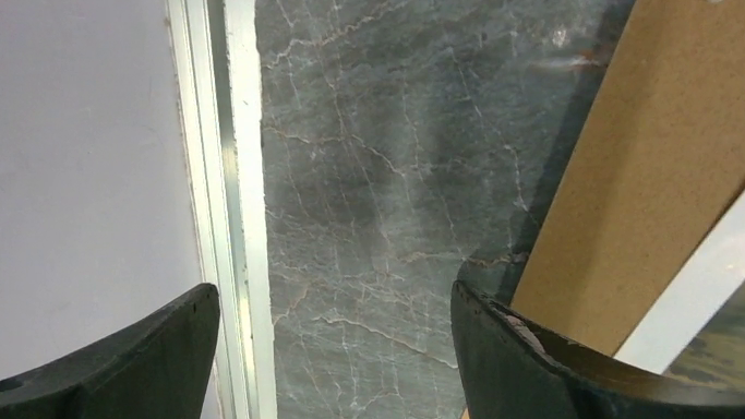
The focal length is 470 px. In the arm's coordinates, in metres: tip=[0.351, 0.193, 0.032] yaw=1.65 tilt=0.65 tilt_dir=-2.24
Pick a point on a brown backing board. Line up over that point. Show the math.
Brown backing board: at (693, 110)
Going straight down, the gripper lands at: (361, 263)
Offset right in the picture ≈ 0.080 m
Offset up in the picture ≈ 0.061 m
Picture right, in the arm's axes = (cos(yaw), sin(yaw)) = (cos(1.65), sin(1.65)) = (-0.079, 0.997)
Picture up, in the arm's axes = (-sin(yaw), cos(yaw)) = (-0.997, -0.079)
Move = offset right * picture right + offset up * picture up = 0.080 * (-0.079, 0.997) + 0.061 * (-0.997, -0.079) = (-0.067, 0.075) m
Goal = tip + move = (0.351, 0.193) + (-0.067, 0.075) = (0.284, 0.268) m
Distance to move = sqrt((-0.067)^2 + 0.075^2) = 0.101 m
Lined up before moving (within 0.02 m)? 0.101 >= 0.02, so no
